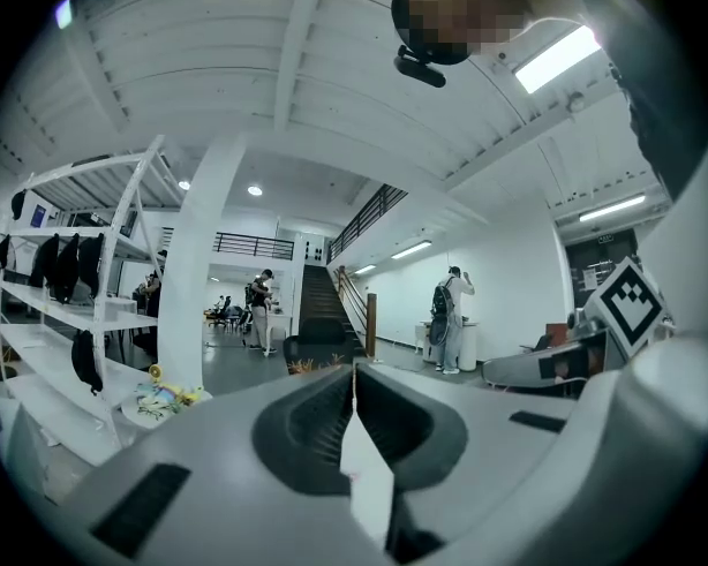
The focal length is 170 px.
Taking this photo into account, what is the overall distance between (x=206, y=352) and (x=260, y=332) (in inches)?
40.51

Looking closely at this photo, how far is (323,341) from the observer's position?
1.172 m

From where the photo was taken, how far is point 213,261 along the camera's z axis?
500.9cm

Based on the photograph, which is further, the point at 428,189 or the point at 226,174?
the point at 428,189

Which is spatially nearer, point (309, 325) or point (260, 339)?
point (309, 325)

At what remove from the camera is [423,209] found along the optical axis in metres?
2.399

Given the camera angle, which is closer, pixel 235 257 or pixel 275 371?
pixel 275 371

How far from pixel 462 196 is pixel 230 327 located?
6.583 meters

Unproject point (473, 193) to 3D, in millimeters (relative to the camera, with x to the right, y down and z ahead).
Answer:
(1718, -1293, 2054)

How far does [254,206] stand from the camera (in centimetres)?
590.2

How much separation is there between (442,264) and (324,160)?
298.0 centimetres

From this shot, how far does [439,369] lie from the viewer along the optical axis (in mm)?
2395

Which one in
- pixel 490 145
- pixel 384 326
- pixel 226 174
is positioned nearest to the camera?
pixel 226 174

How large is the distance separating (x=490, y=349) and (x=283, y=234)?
779.7cm

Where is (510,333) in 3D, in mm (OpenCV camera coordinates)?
(2362, 769, 2062)

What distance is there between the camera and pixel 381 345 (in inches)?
170.41

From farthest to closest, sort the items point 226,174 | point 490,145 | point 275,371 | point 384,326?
point 384,326 > point 275,371 > point 490,145 > point 226,174

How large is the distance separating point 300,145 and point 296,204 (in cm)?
561.1

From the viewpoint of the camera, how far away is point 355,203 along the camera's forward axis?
22.228 ft

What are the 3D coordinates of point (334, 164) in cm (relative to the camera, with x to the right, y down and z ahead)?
(-18.5, -117.5, 151.4)

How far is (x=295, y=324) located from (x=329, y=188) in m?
5.281

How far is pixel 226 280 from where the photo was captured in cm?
553.4

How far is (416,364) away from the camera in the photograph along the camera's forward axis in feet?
8.984
